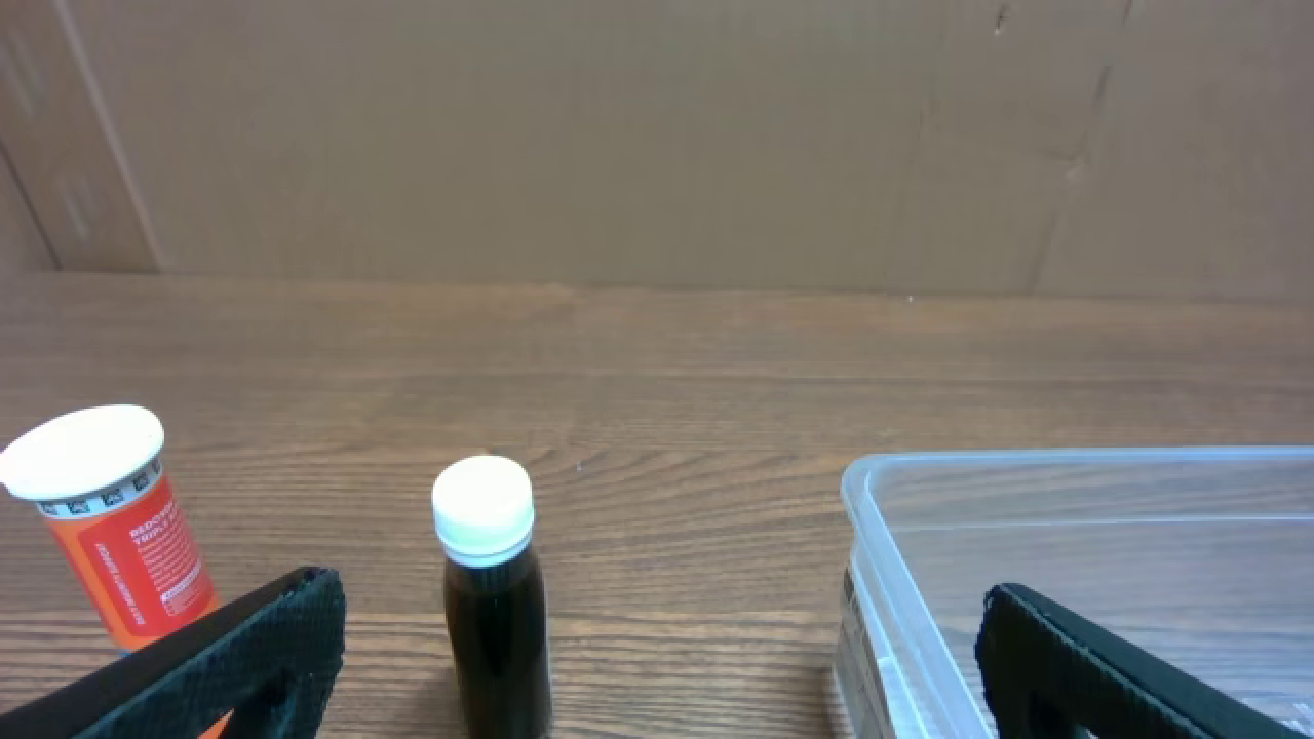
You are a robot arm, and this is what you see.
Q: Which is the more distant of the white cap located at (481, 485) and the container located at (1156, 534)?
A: the container
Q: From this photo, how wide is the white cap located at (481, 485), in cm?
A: 2.8 cm
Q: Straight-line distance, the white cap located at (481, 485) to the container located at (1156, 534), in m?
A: 0.261 m
